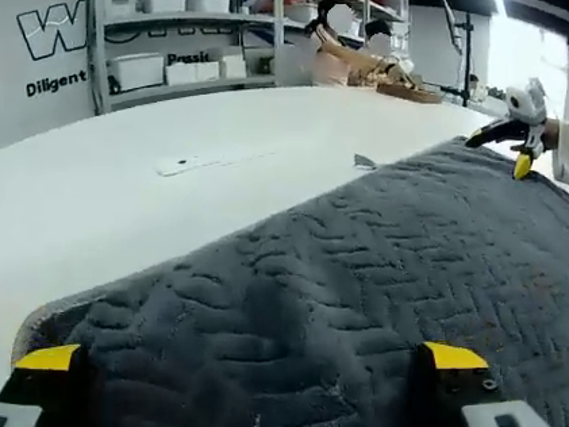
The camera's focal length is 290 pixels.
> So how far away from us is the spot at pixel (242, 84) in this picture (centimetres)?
Around 259.8 centimetres
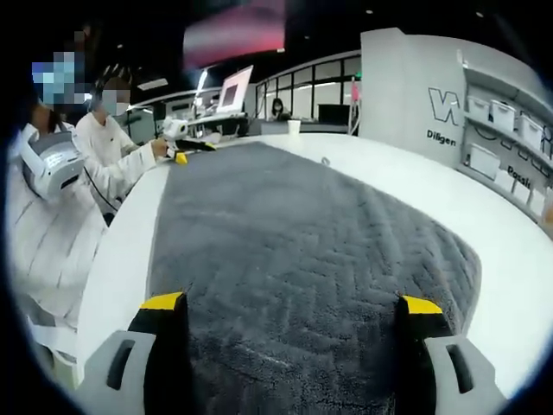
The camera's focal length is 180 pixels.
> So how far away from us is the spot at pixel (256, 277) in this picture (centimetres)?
Around 12.7 centimetres
